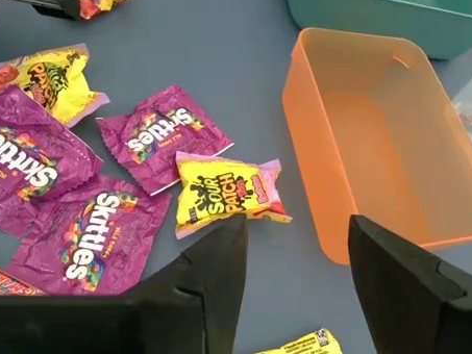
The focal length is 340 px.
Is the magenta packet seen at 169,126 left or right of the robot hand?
Should be left.
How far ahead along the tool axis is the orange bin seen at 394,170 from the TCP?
Approx. 7.8 inches.
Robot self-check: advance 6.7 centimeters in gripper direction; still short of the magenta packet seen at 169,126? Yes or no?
yes
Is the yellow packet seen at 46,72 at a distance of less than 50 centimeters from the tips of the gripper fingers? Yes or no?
yes
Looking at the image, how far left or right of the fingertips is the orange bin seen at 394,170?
About 4.1 inches to the right, I think.
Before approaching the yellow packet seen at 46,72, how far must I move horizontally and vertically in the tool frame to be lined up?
It's 6.6 inches to the left and 1.4 inches up.
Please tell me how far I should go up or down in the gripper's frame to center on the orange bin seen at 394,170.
The gripper's vertical error to the orange bin seen at 394,170, expressed in its own frame, is 2.2 inches down.
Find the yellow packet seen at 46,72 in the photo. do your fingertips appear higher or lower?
In the photo, the fingertips appear lower than the yellow packet seen at 46,72.
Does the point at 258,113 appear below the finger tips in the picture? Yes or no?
No.
